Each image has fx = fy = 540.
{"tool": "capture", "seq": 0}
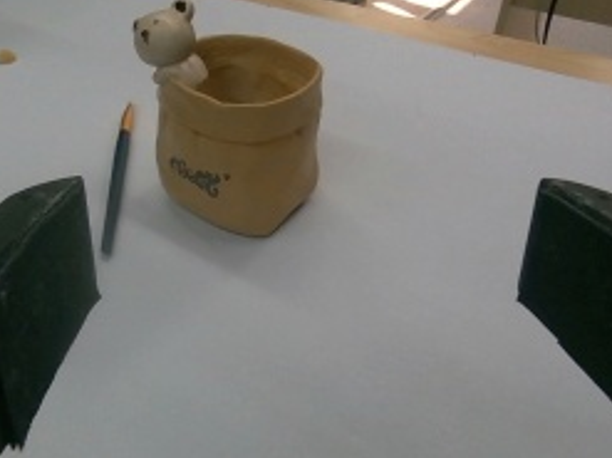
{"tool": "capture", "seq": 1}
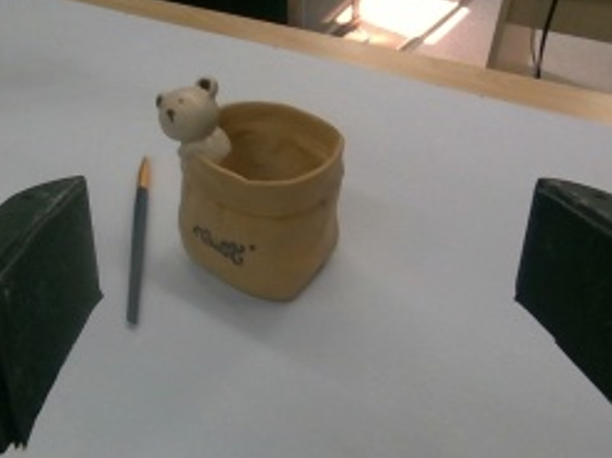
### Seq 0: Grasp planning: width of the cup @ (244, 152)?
7.7 cm.

